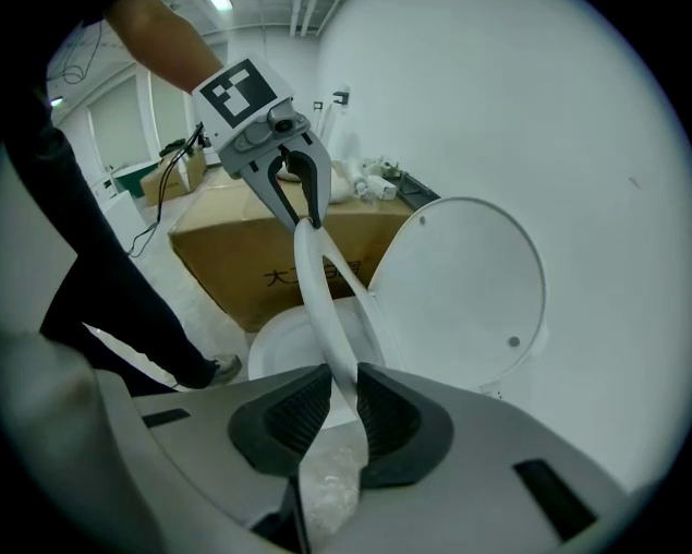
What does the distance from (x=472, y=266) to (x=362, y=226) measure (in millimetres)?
311

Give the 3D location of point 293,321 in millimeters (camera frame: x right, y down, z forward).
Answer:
(-155, 131, 467)

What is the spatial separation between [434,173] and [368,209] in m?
0.302

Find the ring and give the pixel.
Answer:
[320,304]

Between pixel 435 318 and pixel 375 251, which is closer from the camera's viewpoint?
pixel 435 318

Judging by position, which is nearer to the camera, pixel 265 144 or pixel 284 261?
pixel 265 144

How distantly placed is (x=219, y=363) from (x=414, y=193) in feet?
3.443

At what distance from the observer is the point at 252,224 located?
35.6 centimetres

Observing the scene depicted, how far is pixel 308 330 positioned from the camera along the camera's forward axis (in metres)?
0.480

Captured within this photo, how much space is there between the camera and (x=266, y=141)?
0.140 m

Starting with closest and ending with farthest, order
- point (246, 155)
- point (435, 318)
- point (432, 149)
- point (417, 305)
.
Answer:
point (246, 155), point (435, 318), point (417, 305), point (432, 149)

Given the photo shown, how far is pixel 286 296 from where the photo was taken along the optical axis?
0.586 meters

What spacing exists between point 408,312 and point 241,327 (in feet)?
2.348

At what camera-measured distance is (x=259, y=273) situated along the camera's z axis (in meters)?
0.470

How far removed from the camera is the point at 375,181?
1.712 ft

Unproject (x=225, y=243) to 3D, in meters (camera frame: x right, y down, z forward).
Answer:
(-0.311, -0.085, 0.363)

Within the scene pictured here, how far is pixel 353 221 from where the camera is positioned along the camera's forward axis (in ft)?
1.478

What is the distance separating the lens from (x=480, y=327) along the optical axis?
228 mm
